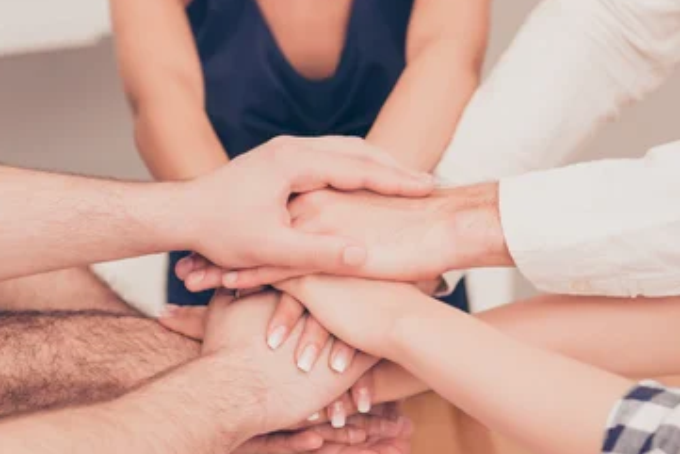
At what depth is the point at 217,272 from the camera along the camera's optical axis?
113cm

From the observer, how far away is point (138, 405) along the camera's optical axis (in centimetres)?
88

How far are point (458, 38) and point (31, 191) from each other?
1.80 feet

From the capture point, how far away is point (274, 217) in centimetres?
107

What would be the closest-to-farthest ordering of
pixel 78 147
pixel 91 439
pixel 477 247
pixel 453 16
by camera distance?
pixel 91 439
pixel 477 247
pixel 453 16
pixel 78 147

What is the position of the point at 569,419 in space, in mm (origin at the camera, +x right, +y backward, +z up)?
(164, -806, -137)

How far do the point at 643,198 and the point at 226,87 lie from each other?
2.15 ft

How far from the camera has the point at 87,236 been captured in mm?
1067

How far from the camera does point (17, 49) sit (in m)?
1.81

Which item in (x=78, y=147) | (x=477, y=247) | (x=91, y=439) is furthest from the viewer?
(x=78, y=147)

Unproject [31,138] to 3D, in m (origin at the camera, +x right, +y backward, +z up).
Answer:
(-0.56, -2.08, 0.16)

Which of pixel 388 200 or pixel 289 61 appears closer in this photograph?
pixel 388 200

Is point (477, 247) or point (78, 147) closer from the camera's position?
point (477, 247)

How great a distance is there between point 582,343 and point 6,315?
58cm

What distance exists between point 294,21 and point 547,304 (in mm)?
578

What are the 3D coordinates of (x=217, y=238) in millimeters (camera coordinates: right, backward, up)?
(-116, -1082, -11)

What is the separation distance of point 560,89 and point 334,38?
0.35 m

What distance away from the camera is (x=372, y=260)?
1063 millimetres

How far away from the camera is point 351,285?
1070mm

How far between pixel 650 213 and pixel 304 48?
2.10 feet

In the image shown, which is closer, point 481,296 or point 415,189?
point 415,189

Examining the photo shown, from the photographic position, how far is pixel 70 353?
1.13 m

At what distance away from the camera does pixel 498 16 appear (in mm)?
2130
